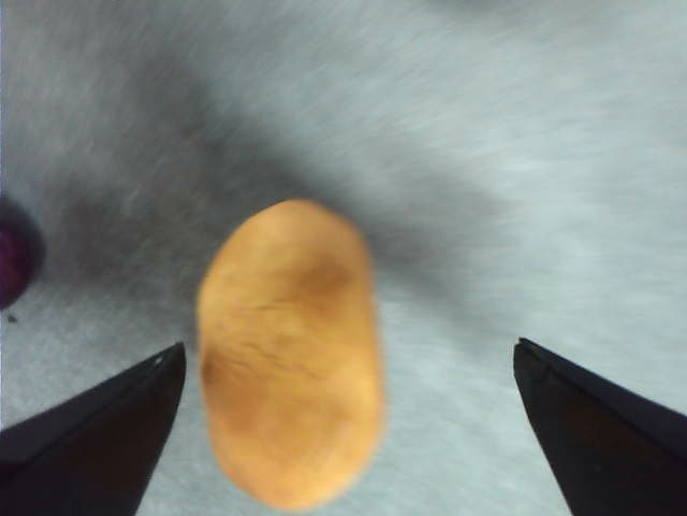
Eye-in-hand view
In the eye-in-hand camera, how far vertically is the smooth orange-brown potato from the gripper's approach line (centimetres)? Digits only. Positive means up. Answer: -0.2
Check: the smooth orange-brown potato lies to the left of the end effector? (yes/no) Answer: Yes.
